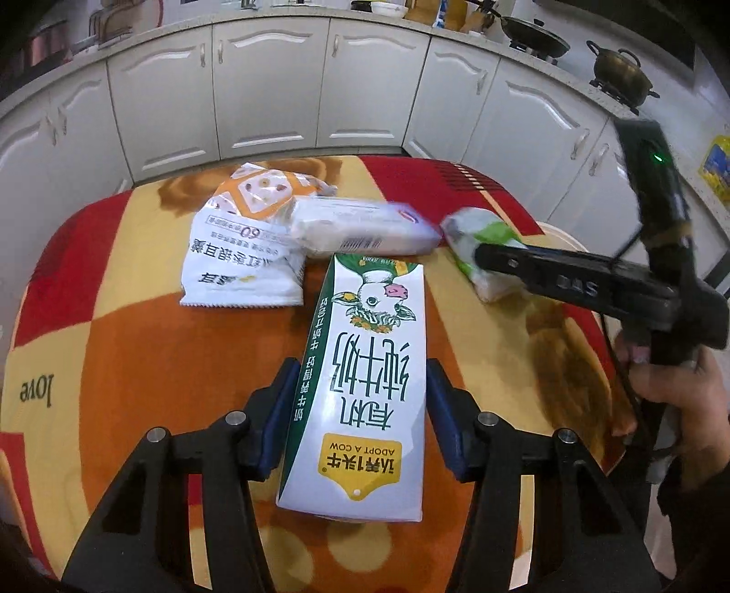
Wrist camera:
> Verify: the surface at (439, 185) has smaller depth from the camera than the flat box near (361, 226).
Nope.
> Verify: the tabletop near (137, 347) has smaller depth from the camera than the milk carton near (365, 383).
Nope.
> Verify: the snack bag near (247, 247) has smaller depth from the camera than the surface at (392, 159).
Yep.
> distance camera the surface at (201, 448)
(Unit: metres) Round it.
0.06 metres.
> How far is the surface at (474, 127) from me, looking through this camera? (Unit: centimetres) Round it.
85 centimetres.
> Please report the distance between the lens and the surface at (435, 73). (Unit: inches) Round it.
36 inches.
